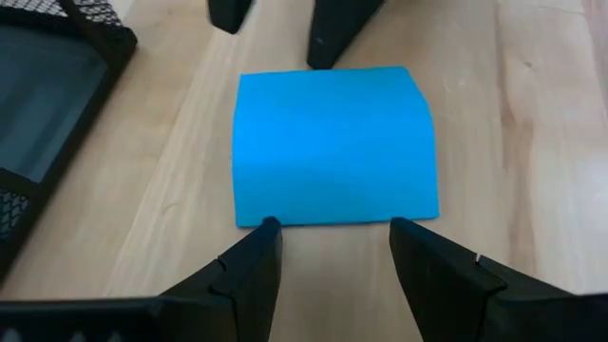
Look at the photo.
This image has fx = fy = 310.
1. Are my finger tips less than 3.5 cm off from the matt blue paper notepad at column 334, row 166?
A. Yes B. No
A
